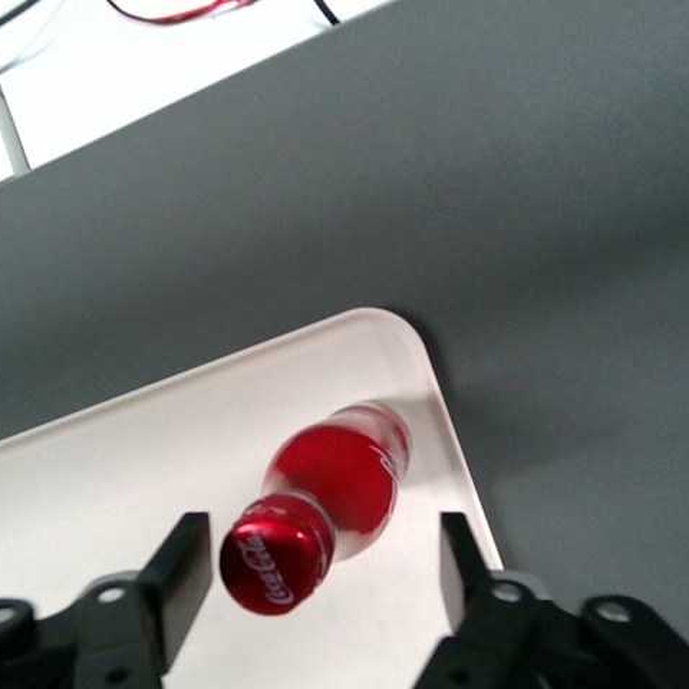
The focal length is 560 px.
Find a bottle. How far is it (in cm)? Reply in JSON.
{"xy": [312, 523], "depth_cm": 14.2}
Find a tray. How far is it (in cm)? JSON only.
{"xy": [66, 503], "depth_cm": 33.9}
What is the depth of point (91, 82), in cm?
34.9
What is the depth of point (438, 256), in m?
0.31
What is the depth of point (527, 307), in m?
0.30
